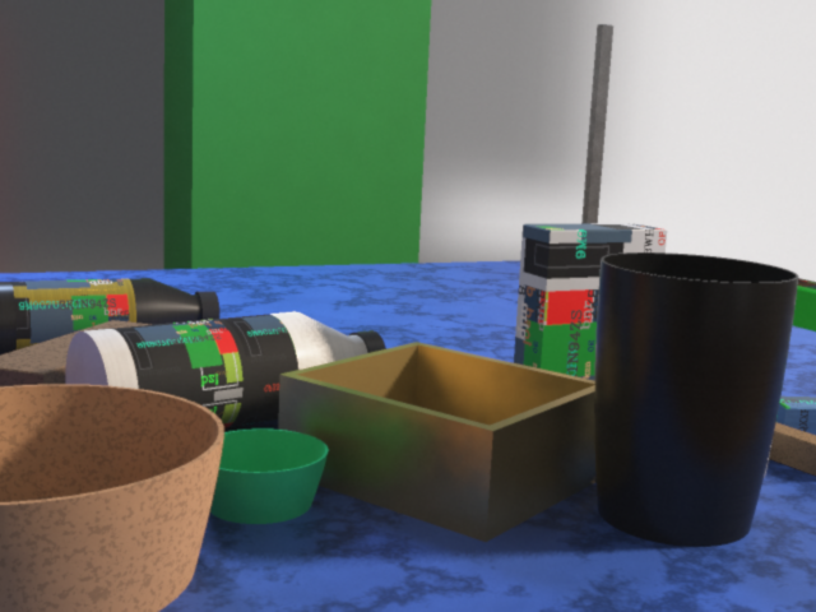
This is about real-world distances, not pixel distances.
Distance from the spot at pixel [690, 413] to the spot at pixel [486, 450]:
9.0 cm
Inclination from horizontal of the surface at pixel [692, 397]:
87°
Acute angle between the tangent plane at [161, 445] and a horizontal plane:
80°
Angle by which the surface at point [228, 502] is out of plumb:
16°
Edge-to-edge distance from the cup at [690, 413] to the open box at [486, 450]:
0.8 cm
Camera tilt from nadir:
79°
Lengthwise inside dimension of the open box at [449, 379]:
11.9 cm
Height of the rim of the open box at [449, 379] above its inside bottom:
4.6 cm
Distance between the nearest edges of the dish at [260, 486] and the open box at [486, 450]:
0.5 cm
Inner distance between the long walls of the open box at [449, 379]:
10.0 cm
